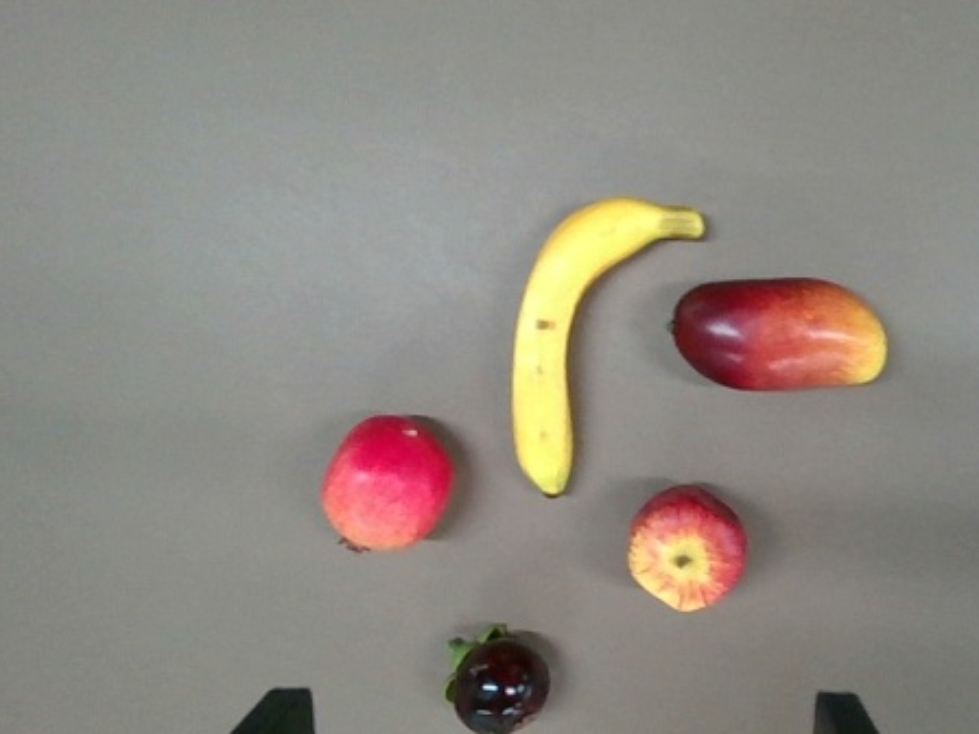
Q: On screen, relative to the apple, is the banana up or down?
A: Up.
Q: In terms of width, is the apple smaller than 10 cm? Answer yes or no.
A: Yes.
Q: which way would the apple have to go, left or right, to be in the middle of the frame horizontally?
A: Left.
